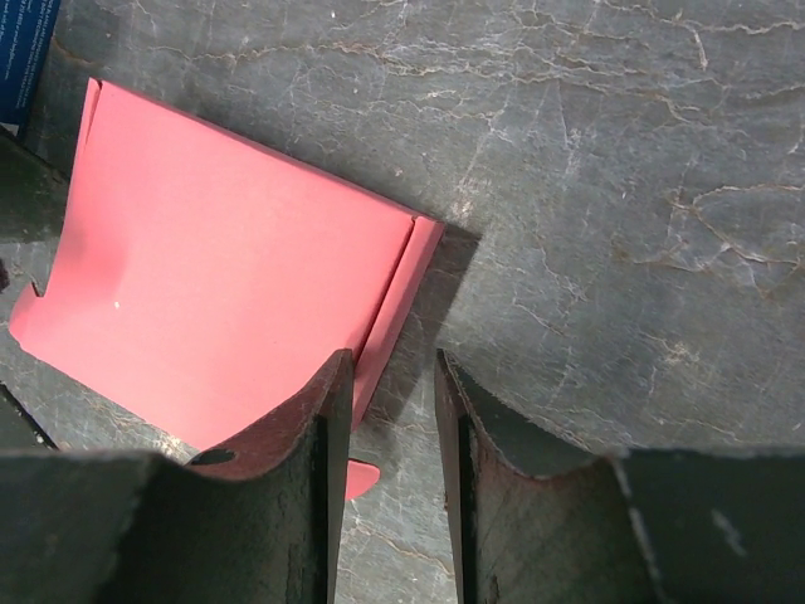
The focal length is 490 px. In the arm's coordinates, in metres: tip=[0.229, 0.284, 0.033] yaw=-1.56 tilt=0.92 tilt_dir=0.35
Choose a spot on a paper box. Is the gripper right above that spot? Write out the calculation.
Paper box: at (216, 267)
Where the gripper would land: (420, 353)
Gap right in the picture ≈ -0.056 m
Gap up in the picture ≈ 0.031 m
Picture right, in the arm's axes = (cos(yaw), sin(yaw)) = (cos(-1.56), sin(-1.56)) = (0.011, -1.000)
Picture up, in the arm's axes = (-sin(yaw), cos(yaw)) = (1.000, 0.011)
Move = gap right × picture right + gap up × picture up = -0.056 × (0.011, -1.000) + 0.031 × (1.000, 0.011) = (0.030, 0.056) m
Target = tip + move = (0.229, 0.284) + (0.030, 0.056) = (0.259, 0.340) m
Distance to move = √(0.030² + 0.056²) = 0.064 m
Lined up (within 0.02 m)? 0.064 ≥ 0.02, so no
